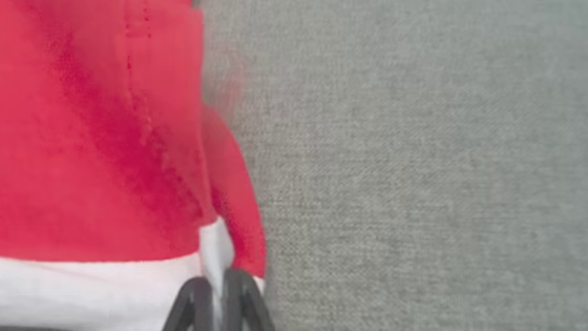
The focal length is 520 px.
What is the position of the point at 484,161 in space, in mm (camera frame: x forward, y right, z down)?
(128, 43, 0)

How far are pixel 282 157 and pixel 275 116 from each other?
0.047ft

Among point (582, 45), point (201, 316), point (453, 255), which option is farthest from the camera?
point (582, 45)

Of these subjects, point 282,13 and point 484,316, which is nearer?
point 484,316

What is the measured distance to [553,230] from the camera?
0.116m

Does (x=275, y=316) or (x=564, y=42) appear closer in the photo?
(x=275, y=316)

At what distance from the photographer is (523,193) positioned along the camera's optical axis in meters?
0.122

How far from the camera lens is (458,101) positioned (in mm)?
140

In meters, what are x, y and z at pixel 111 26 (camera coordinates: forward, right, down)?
(0.134, -0.047, -0.036)

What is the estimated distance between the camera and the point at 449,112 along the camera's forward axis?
13.8cm

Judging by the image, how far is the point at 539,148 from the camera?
0.129 m

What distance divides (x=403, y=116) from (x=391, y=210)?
0.029 m

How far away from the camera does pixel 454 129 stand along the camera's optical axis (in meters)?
0.134

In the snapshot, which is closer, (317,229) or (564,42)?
(317,229)

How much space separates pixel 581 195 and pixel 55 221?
117 millimetres

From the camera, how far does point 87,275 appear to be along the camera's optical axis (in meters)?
0.105

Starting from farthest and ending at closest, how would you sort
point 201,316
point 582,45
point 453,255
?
point 582,45, point 453,255, point 201,316

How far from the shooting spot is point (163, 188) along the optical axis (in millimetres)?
116

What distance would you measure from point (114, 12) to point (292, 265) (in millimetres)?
80

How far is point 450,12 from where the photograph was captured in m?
0.164

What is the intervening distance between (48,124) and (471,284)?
111mm

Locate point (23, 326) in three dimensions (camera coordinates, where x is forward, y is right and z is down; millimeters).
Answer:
(103, -59, 35)

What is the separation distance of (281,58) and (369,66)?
0.95 inches
